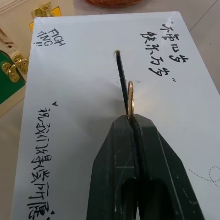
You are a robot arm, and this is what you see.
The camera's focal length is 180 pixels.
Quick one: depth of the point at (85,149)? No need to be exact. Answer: ~10cm
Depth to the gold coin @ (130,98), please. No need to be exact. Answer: ~11cm
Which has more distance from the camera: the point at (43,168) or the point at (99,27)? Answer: the point at (99,27)
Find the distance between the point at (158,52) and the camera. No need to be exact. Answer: ~13cm
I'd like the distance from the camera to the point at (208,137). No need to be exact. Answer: ~10cm
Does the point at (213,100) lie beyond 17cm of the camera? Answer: no
